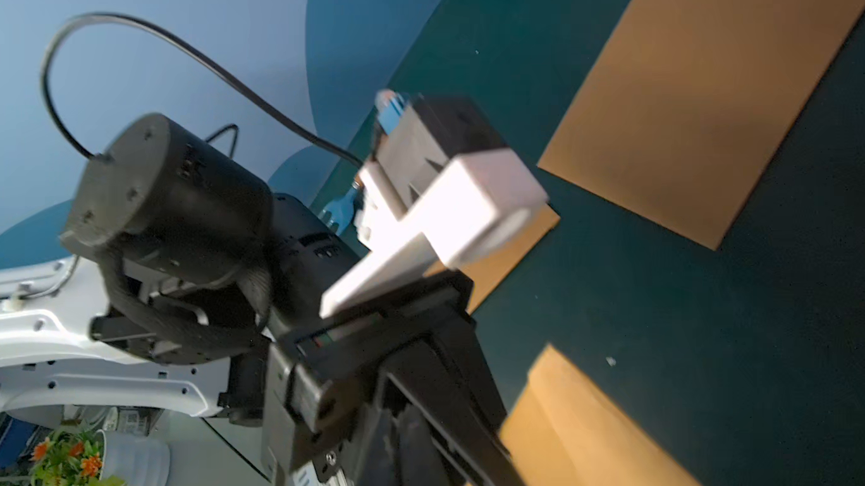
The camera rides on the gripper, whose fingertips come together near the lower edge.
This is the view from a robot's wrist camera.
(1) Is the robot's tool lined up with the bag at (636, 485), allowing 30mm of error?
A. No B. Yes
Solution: A
